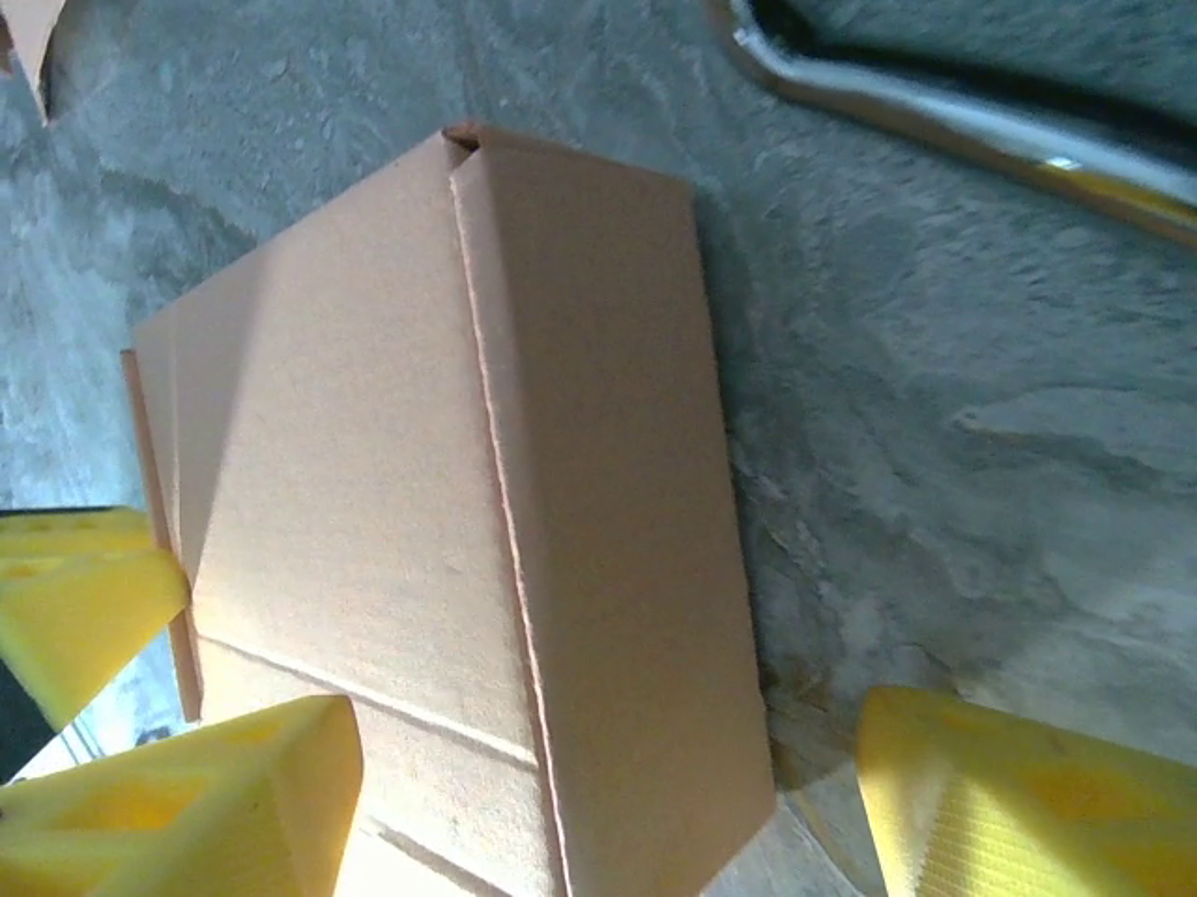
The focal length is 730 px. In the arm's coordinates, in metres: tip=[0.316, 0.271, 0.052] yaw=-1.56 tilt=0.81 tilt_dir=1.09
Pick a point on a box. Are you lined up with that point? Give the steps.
Box: pixel (434, 421)
Where the gripper would land if lowered vertically: (609, 725)
Offset right in the picture ~ -0.016 m
Offset up in the picture ~ 0.039 m
Picture right, in the arm's axes = (cos(yaw), sin(yaw)) = (cos(-1.56), sin(-1.56)) = (0.011, -1.000)
Picture up, in the arm's axes = (-sin(yaw), cos(yaw)) = (1.000, 0.011)
Move = offset right * picture right + offset up * picture up = -0.016 * (0.011, -1.000) + 0.039 * (1.000, 0.011) = (0.039, 0.016) m
New position = tip + move = (0.316, 0.271) + (0.039, 0.016) = (0.355, 0.287) m
Length of the move = sqrt(0.039**2 + 0.016**2) = 0.042 m
Lined up (within 0.02 m)? 0.042 >= 0.02, so no
